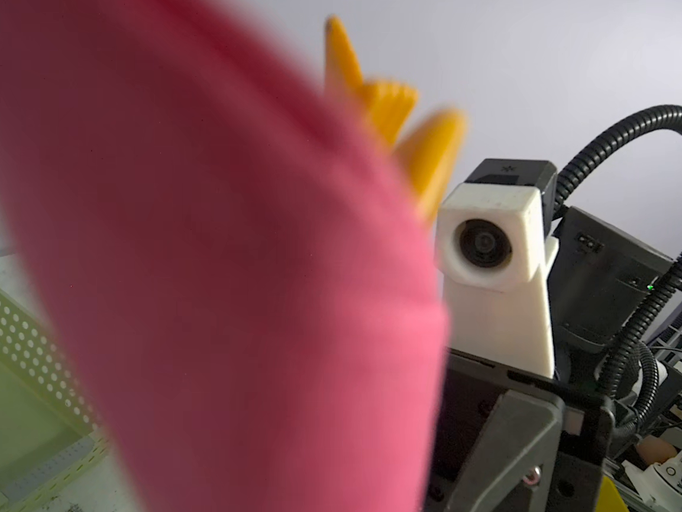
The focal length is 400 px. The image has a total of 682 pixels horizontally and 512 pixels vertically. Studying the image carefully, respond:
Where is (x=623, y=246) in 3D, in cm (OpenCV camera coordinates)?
(14.1, -0.4, 19.5)

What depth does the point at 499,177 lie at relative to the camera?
0.15 metres

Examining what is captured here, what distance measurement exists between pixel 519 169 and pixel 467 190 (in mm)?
20

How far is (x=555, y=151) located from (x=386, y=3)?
325mm

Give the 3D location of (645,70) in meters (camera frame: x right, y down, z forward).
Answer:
(0.426, -0.240, 0.564)

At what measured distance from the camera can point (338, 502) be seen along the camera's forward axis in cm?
7.1

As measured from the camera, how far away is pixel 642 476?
1073 millimetres

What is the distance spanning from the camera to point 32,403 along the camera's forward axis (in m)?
0.47

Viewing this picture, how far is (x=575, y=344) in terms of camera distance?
8.19 inches

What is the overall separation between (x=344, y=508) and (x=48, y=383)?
1.810 feet

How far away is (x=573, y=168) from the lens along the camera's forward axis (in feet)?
0.48

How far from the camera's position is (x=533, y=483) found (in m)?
0.14

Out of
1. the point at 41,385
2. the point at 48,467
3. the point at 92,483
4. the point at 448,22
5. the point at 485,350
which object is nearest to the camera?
the point at 485,350

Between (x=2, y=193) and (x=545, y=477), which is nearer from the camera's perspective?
(x=2, y=193)

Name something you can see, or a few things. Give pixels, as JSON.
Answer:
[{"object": "napkin", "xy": [224, 306]}]

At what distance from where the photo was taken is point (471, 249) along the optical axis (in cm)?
15.1

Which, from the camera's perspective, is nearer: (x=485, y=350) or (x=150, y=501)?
(x=150, y=501)
